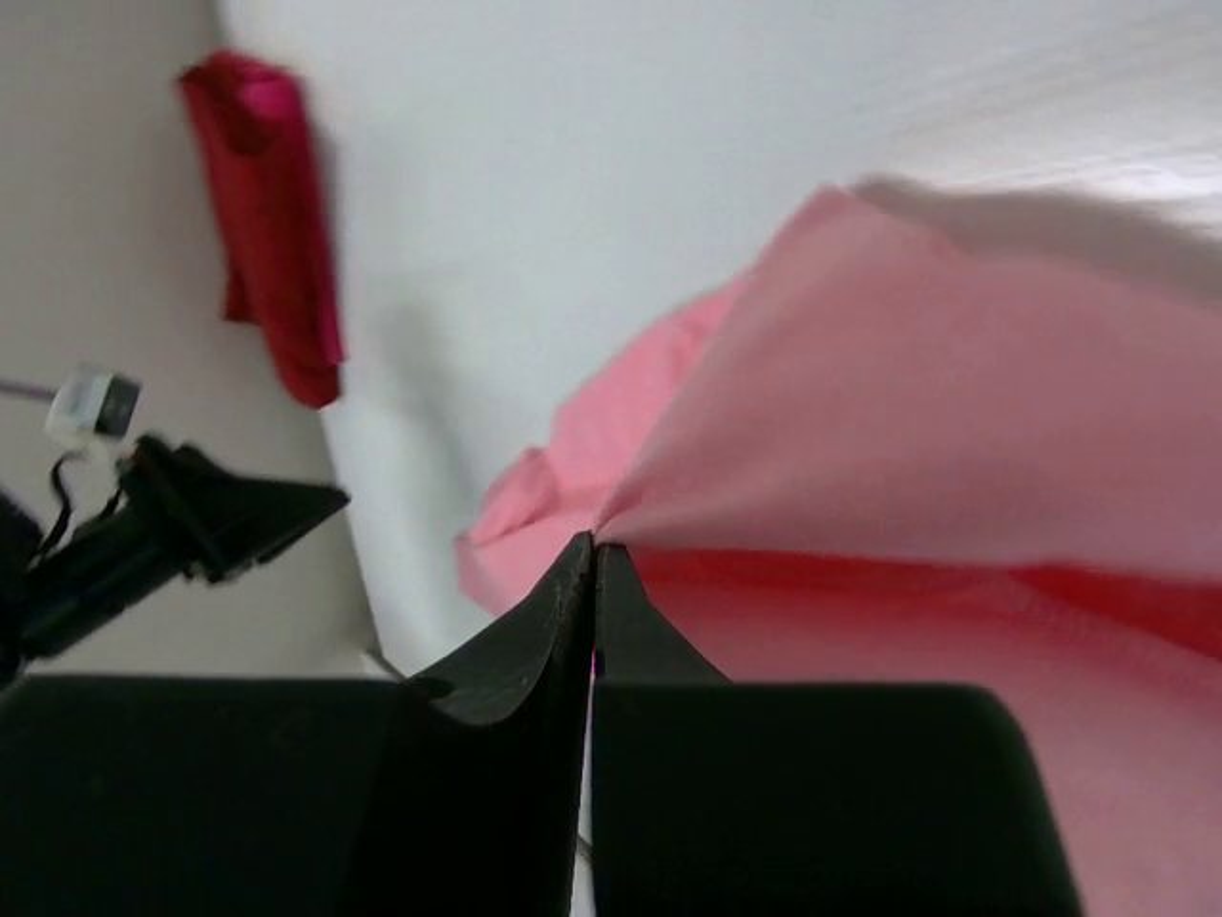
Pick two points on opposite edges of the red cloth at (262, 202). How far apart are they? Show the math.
True size ≈ 30.1 cm
Edges: (234, 55), (301, 400)
Size in the image = √((301 - 234)² + (400 - 55)²) = 351 px
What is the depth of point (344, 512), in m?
0.892
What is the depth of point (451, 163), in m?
0.436
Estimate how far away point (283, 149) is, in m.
0.580
